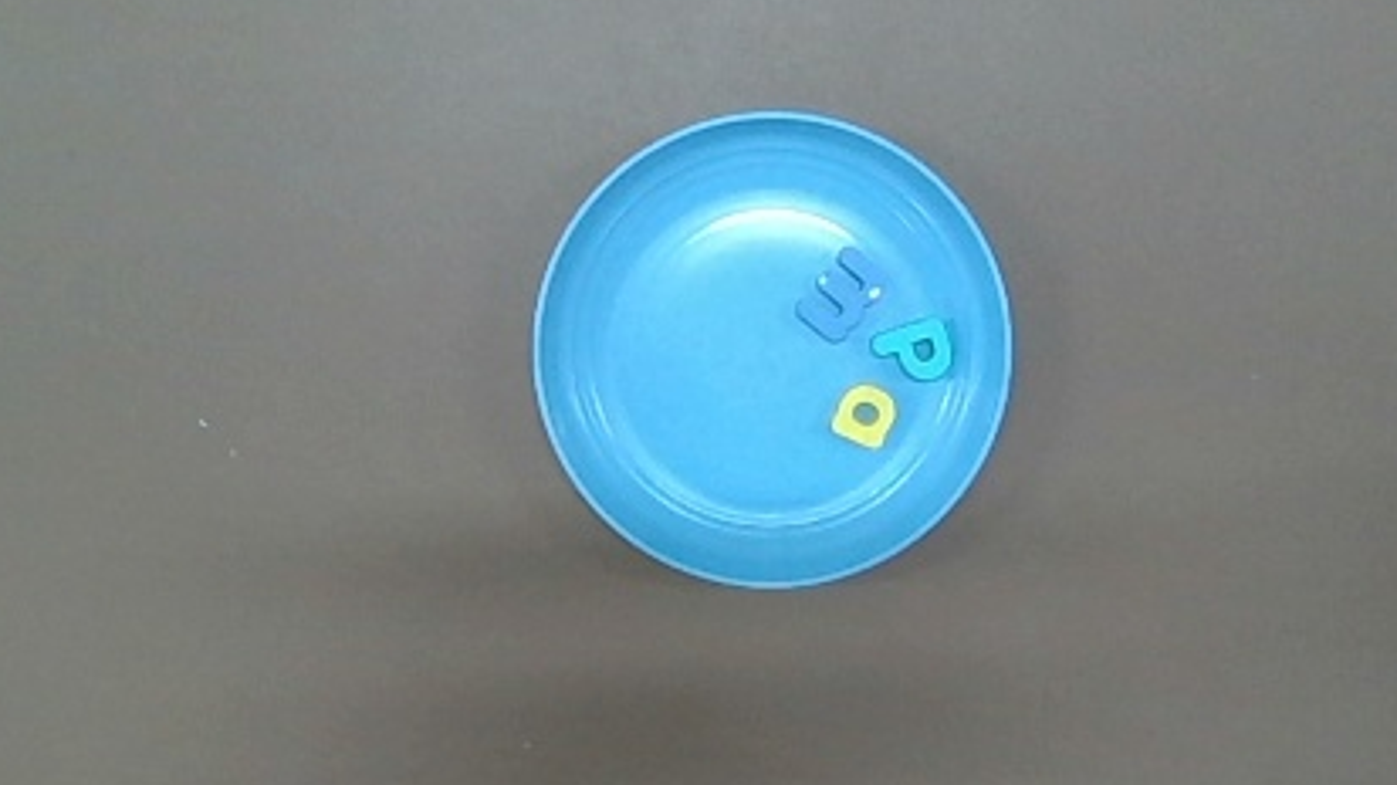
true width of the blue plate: 7.8 inches.
